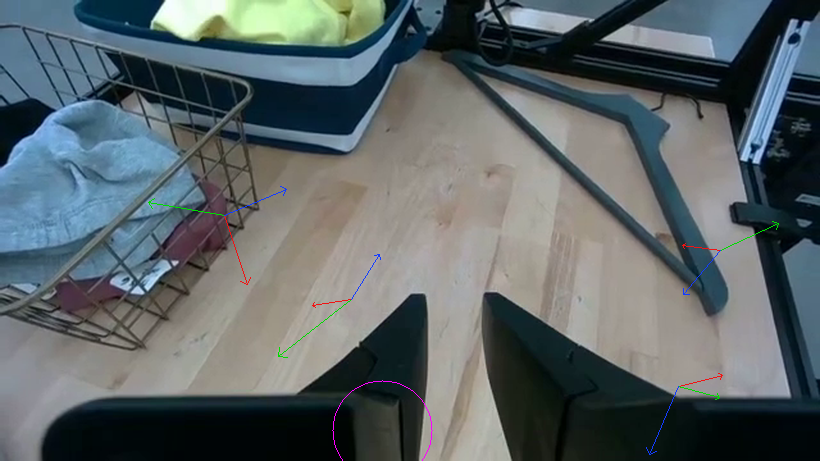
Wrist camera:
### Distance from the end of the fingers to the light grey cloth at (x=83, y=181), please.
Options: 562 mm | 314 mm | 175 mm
314 mm

